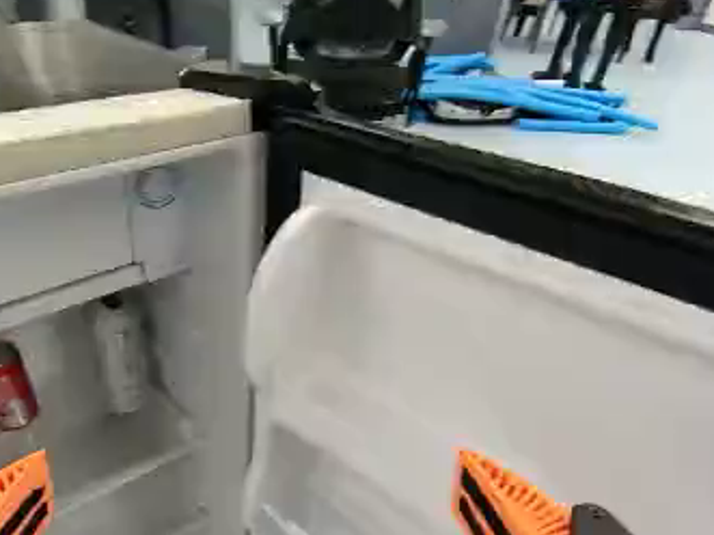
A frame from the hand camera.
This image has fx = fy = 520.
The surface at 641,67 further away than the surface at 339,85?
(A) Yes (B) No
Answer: A
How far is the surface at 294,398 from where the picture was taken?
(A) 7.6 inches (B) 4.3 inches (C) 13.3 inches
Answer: C
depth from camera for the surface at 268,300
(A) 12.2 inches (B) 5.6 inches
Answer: A
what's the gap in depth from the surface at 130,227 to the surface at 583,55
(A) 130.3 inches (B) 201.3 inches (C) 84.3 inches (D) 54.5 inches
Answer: A
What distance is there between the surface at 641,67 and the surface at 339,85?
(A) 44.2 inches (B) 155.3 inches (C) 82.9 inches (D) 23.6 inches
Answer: B
